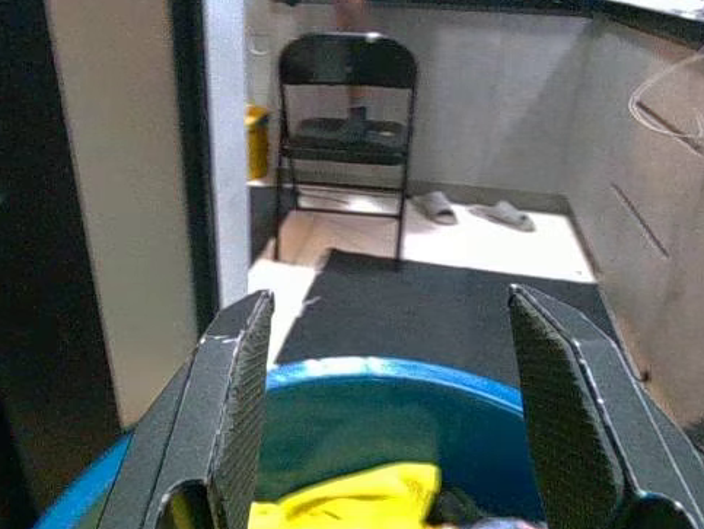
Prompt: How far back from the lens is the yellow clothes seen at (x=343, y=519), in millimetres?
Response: 354 millimetres.

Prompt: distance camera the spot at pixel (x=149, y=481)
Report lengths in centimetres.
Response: 7.0 centimetres.

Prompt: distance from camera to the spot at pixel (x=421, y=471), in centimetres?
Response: 38.5 centimetres.

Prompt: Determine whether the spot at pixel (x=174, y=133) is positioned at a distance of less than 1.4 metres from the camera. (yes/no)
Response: Yes.

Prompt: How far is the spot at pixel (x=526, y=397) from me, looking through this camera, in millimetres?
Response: 103 millimetres.

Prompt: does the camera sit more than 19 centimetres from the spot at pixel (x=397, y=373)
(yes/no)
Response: Yes.

